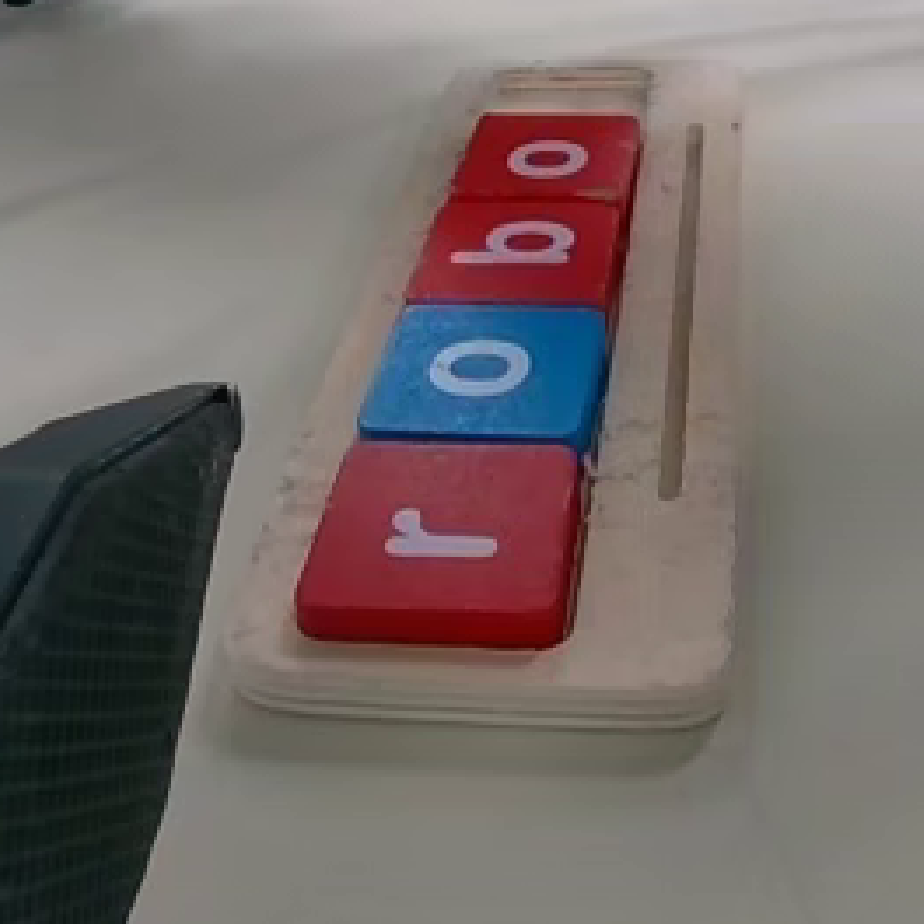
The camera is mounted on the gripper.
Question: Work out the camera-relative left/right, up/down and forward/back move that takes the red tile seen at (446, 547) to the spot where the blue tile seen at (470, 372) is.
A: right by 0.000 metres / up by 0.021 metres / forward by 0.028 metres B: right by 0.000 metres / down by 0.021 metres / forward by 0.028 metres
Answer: A: right by 0.000 metres / up by 0.021 metres / forward by 0.028 metres

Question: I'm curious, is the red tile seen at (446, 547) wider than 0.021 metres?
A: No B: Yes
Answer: B: Yes

